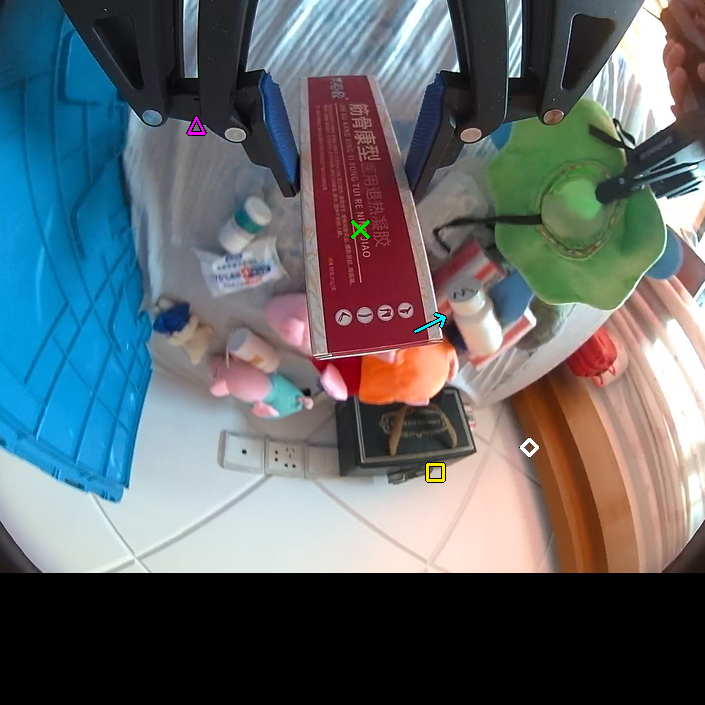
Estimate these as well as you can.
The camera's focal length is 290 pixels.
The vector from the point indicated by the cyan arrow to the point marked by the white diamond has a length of 71.3 cm.
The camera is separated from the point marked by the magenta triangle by 21.9 cm.
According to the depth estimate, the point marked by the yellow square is 59.1 cm from the camera.
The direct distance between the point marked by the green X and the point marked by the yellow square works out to 71.6 cm.
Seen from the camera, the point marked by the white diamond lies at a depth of 67.9 cm.
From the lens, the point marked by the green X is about 10.8 cm away.
